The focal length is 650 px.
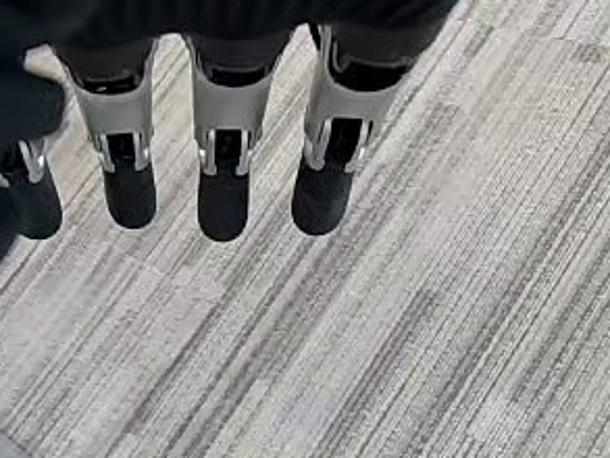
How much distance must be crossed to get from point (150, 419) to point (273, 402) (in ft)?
0.423

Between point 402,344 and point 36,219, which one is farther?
point 402,344

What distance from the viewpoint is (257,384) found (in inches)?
25.14

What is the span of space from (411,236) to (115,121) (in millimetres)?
561

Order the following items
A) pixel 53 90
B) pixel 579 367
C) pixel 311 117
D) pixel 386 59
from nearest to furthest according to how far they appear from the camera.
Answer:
pixel 53 90 → pixel 386 59 → pixel 311 117 → pixel 579 367

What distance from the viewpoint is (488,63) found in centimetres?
77.0

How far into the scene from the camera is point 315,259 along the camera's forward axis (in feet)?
2.273

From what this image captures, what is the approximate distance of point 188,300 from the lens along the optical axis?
2.283ft

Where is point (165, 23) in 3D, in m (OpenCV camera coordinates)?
(-0.017, -0.024, 0.082)

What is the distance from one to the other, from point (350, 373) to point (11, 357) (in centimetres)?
38.7

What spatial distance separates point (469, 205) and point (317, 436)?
26.8 centimetres

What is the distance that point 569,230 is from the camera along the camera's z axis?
667 mm

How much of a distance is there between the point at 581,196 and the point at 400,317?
0.194 metres

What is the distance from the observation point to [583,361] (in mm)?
607

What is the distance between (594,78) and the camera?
0.740 meters

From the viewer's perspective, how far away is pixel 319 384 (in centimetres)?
63.0

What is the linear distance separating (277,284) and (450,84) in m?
0.276

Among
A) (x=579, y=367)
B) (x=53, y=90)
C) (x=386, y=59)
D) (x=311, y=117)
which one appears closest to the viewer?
(x=53, y=90)

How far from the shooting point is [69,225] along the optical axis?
775 mm

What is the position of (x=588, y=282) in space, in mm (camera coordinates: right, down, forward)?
(242, 51, 641)

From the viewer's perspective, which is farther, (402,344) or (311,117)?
(402,344)

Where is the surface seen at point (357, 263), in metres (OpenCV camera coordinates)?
(0.050, 0.036, 0.683)
